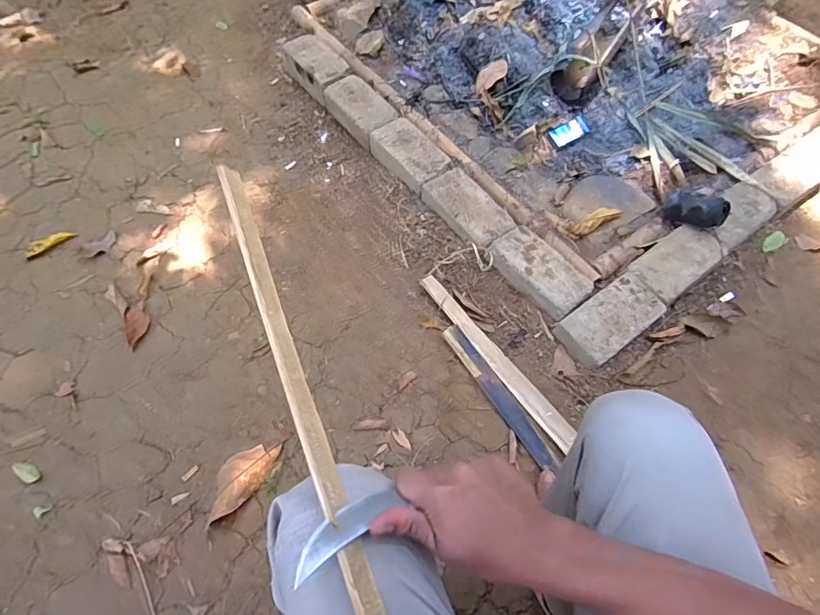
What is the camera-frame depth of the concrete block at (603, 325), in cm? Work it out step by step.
Edges: (568, 352), (651, 290)
Physical span across the line of sight ≈ 20.2 cm
Span in the image = √((651 - 568)² + (352 - 290)²) = 104 px
Focal length ≈ 470 px
Distance from the camera = focal length × physical span / span in the image = 470 × 20.2 / 104 = 91.3 cm
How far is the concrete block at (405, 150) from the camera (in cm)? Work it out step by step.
Edges: (379, 128), (434, 178)
Physical span across the line of sight ≈ 17.9 cm
Span in the image = √((434 - 379)² + (178 - 128)²) = 74 px
Distance from the camera = focal length × physical span / span in the image = 470 × 17.9 / 74 = 113.7 cm
